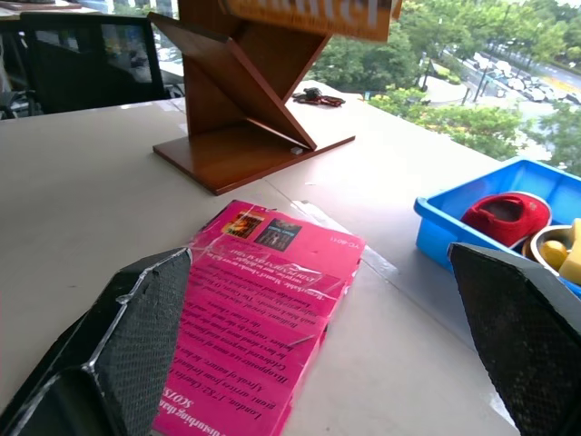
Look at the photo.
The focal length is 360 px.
From where this photo was taken, how far away is the point at x=299, y=350? Tell me briefly.
In camera coordinates, the point at x=299, y=350 has a depth of 10.0 inches.

How much is the distance from the point at x=410, y=332 to the point at x=278, y=274? Tell me briefly.
The distance from the point at x=410, y=332 to the point at x=278, y=274 is 4.8 inches.

Tell me how far into the scene the point at x=335, y=323 sits, measured from the camera. Tell me briefly.
The estimated depth of the point at x=335, y=323 from the camera is 11.7 inches.

Find the depth of the point at x=410, y=332. Tell me briefly.
The point at x=410, y=332 appears at a camera distance of 11.7 inches.

